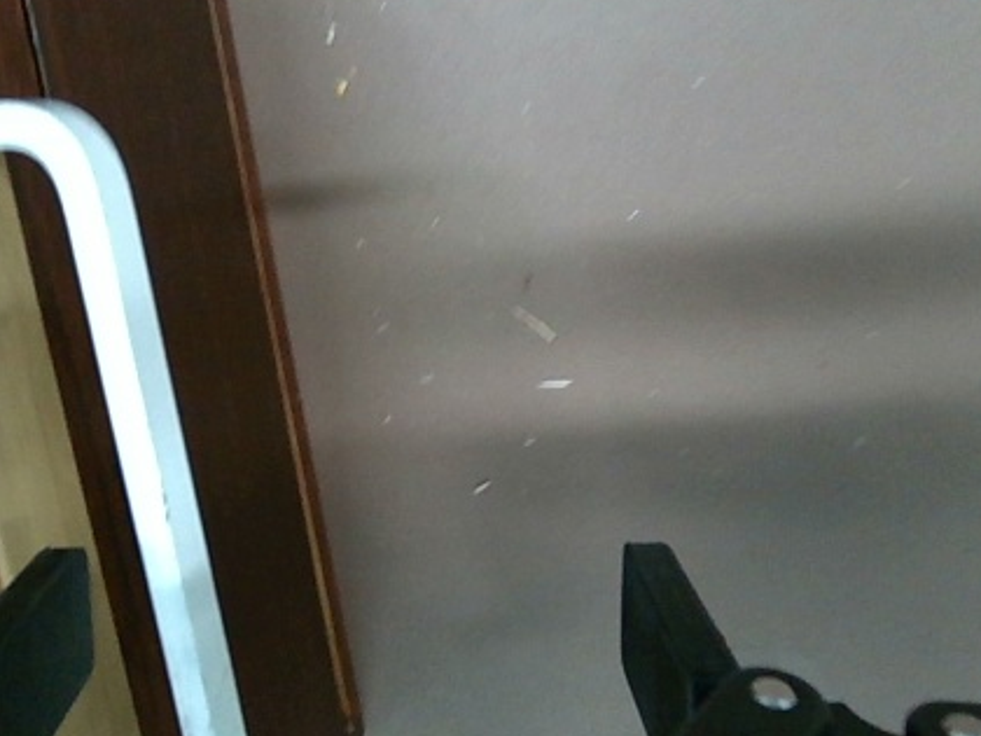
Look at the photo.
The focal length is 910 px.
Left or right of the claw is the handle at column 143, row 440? left
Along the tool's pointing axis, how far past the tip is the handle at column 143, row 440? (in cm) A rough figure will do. roughly 1 centimeter
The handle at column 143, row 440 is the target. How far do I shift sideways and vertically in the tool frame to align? left: 4.2 cm / up: 2.3 cm
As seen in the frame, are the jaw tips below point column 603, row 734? no
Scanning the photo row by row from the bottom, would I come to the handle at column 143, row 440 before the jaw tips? no
